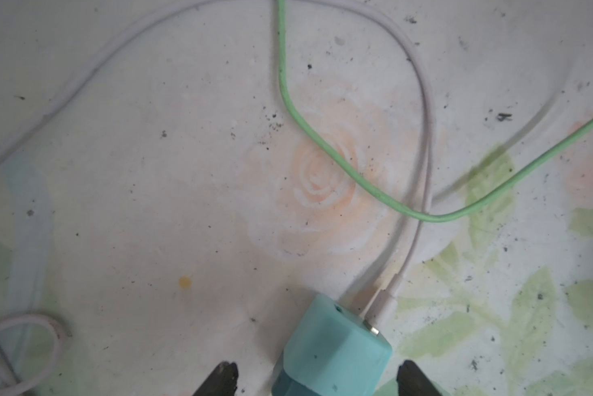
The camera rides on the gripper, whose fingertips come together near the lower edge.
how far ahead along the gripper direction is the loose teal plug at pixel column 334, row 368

0.02 m

